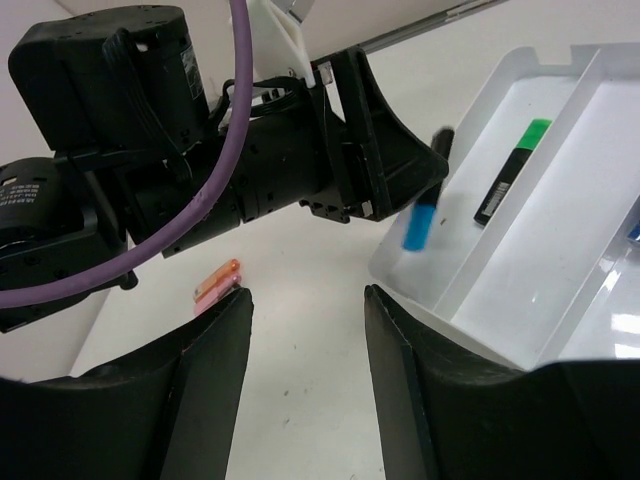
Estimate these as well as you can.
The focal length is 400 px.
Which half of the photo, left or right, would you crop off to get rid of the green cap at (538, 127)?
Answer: right
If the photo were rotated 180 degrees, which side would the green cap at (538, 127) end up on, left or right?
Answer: left
